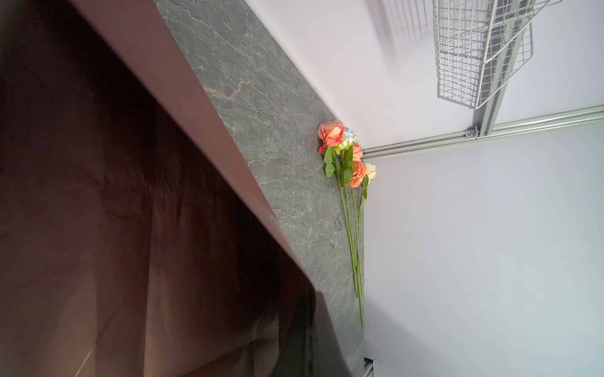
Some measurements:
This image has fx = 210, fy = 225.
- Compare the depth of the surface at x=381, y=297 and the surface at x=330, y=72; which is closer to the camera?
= surface at x=330, y=72
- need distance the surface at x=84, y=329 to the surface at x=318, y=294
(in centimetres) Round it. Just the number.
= 21
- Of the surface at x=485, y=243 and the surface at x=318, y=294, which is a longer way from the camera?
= surface at x=485, y=243
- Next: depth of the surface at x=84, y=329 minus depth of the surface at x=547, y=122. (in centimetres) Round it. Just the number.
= -45
